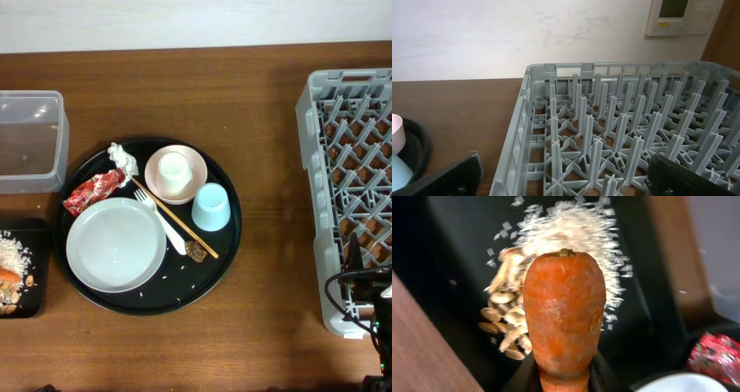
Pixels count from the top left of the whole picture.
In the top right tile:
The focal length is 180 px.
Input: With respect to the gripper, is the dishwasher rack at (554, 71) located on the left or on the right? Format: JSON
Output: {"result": "left"}
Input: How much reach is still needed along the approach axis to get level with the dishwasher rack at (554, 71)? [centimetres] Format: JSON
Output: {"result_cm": 35.2}
